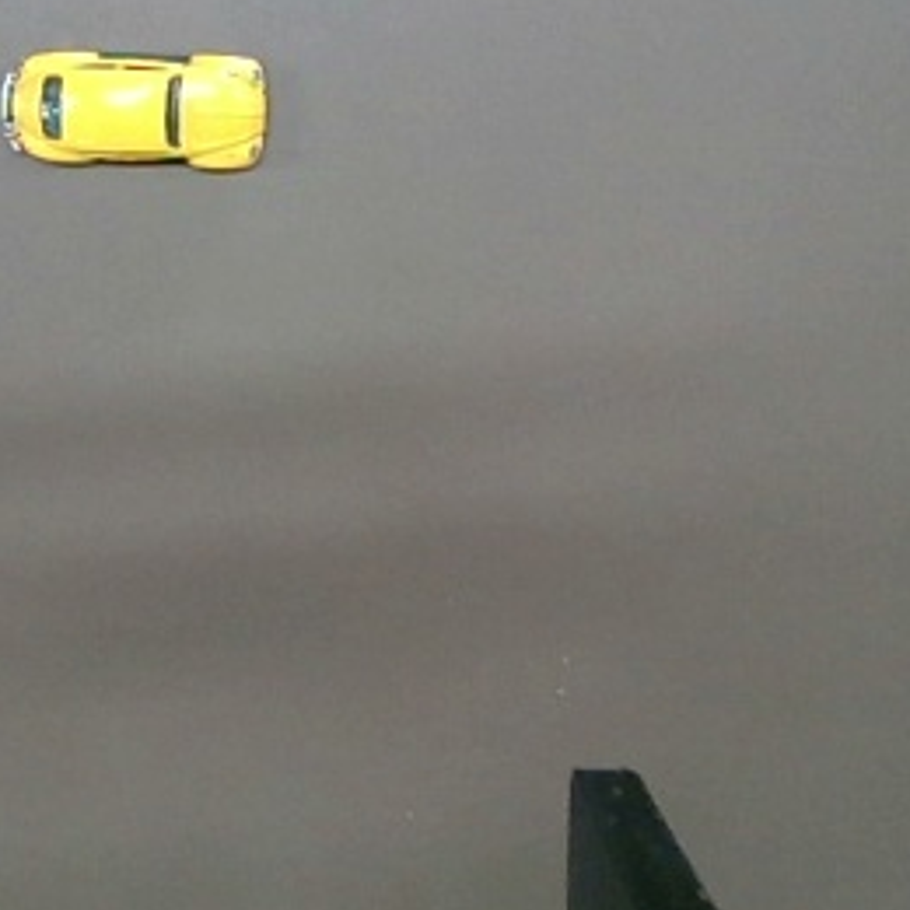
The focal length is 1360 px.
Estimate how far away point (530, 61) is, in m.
0.580
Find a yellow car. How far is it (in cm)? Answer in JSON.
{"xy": [75, 106], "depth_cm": 55.3}
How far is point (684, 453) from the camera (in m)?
0.609
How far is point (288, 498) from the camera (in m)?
0.609
